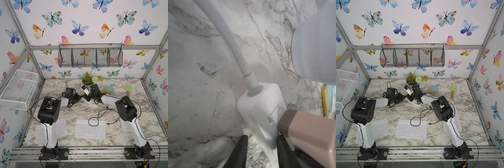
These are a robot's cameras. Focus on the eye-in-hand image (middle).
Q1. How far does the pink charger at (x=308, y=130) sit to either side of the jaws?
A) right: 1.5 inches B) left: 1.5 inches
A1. A)

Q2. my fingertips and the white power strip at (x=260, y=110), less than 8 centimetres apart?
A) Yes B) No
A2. A)

